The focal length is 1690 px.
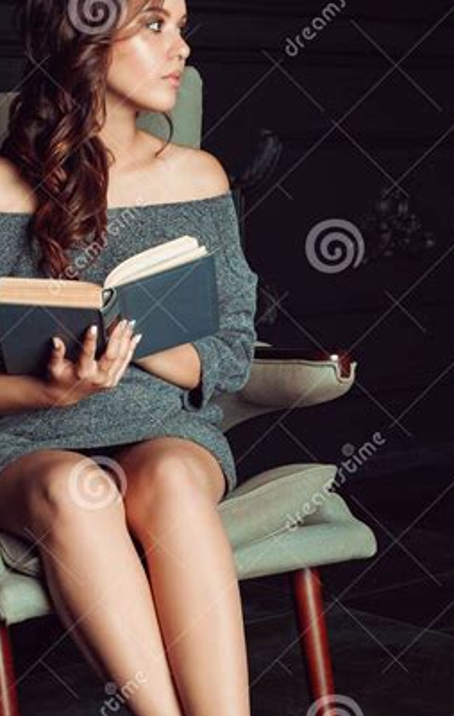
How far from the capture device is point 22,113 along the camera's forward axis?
7.61 feet

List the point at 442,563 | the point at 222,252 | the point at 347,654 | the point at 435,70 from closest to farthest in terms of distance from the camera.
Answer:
1. the point at 222,252
2. the point at 347,654
3. the point at 442,563
4. the point at 435,70

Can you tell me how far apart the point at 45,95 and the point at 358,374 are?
1951mm

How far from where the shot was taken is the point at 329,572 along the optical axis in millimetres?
3534

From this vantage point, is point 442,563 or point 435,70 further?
point 435,70

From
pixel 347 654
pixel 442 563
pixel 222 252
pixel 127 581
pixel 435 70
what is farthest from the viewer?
pixel 435 70

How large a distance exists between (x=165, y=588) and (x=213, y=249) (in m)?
0.59

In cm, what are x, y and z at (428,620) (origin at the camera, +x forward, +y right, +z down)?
(315, 38, 49)

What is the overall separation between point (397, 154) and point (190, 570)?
7.94 ft

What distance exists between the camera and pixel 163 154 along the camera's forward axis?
93.9 inches

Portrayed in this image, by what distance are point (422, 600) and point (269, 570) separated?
1.14 m

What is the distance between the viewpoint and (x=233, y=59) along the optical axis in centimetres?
380

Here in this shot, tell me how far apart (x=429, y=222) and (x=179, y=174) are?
197 centimetres

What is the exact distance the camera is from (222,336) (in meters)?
2.33

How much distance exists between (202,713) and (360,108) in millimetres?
2422

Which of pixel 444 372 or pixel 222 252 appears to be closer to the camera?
pixel 222 252

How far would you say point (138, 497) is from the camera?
2.02m

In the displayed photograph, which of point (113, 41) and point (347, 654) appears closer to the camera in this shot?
point (113, 41)

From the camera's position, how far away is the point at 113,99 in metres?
2.31

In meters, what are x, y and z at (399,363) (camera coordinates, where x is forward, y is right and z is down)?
(4.23, 0.43, 0.01)

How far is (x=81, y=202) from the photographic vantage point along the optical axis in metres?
2.25

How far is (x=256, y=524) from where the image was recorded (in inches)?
86.2

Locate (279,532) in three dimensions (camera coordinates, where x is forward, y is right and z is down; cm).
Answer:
(224, 7, 23)
